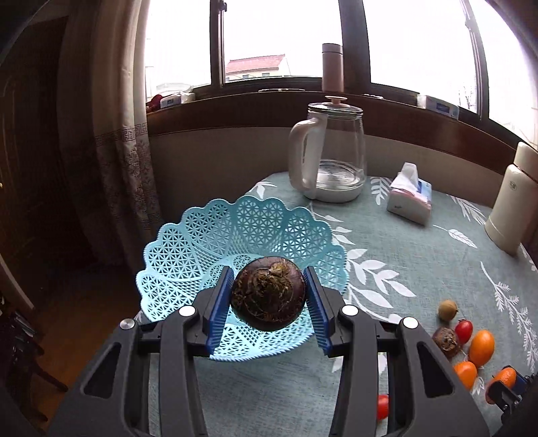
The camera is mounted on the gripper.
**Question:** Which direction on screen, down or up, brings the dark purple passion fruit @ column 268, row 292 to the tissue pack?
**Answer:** up

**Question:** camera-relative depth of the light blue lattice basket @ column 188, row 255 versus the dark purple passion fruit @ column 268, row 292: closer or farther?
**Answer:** farther

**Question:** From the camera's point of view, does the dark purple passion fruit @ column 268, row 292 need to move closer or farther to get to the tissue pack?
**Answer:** farther

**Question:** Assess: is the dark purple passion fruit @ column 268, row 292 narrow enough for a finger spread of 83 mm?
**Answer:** yes

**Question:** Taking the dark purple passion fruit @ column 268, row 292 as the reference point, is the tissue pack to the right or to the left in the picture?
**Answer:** right

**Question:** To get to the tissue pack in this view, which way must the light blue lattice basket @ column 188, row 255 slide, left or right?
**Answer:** right

